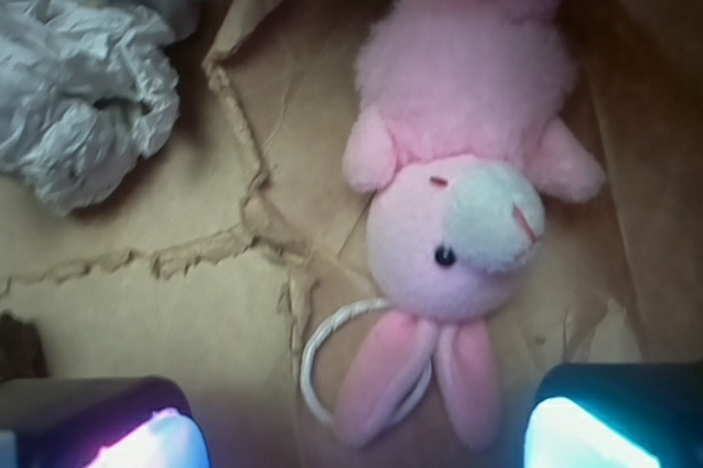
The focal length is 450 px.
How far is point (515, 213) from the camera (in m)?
0.081
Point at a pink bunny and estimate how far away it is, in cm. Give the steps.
Position in the image: (465, 75)
Endpoints: (348, 180), (598, 188)
Apparent size = √((598 - 348)² + (188 - 180)²) = 250 px
Real size ≈ 5.2 cm
Distance from the camera = focal length × real size / apparent size = 450 × 5.2 / 250 = 9.4 cm
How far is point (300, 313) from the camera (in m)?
0.101
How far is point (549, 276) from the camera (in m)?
0.106
